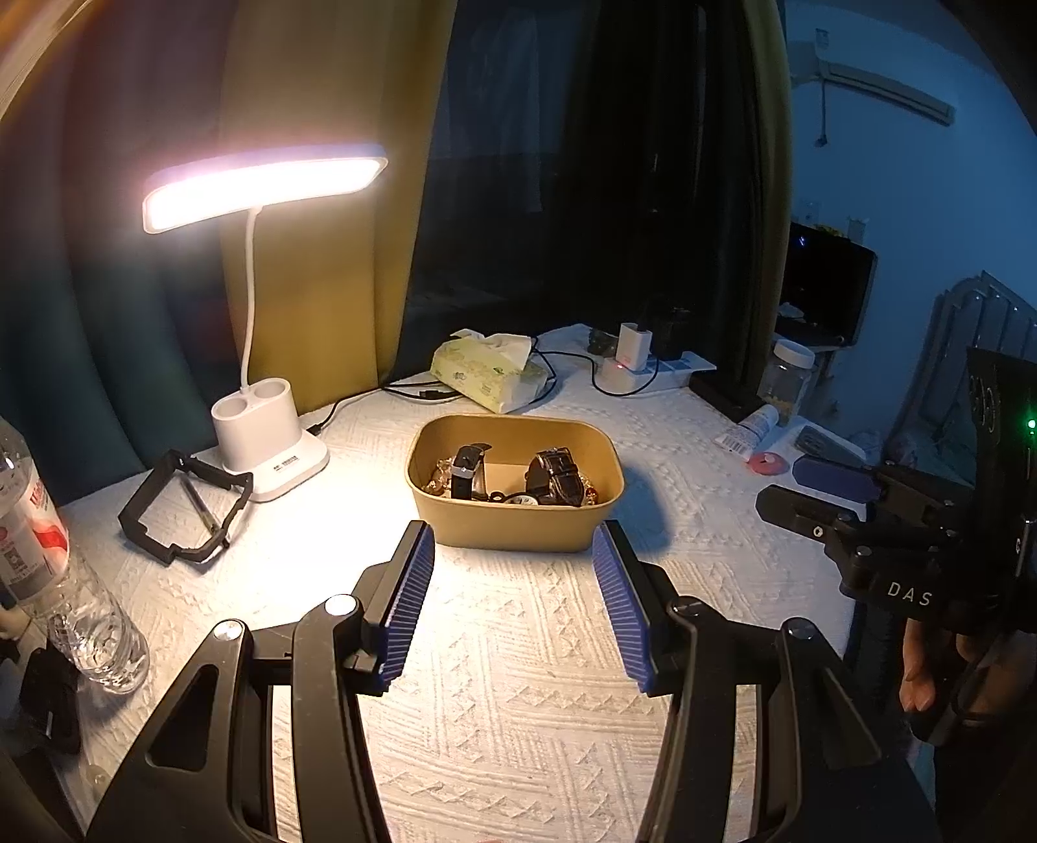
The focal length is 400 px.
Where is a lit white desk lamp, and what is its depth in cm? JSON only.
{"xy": [269, 448], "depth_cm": 33.8}
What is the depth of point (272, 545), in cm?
26.8
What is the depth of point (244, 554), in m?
0.253
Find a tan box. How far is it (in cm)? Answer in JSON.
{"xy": [512, 526], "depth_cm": 27.5}
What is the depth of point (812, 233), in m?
1.262
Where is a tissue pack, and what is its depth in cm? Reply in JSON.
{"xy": [493, 373], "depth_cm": 44.3}
